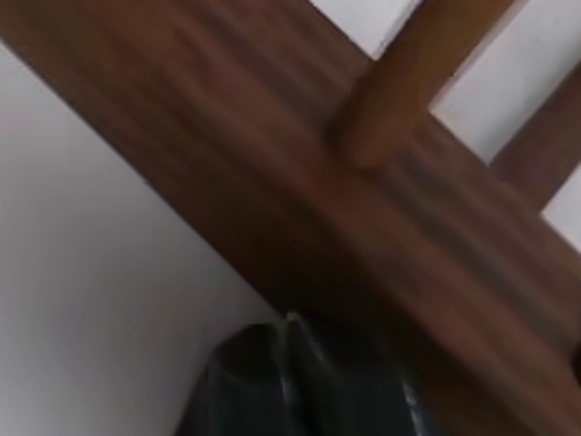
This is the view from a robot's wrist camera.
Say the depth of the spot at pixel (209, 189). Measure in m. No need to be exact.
0.10
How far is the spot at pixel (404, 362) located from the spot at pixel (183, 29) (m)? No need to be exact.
0.05
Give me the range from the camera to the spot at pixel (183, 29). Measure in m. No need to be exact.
0.10
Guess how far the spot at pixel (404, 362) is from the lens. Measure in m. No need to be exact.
0.10
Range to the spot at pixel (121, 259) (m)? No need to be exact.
0.11
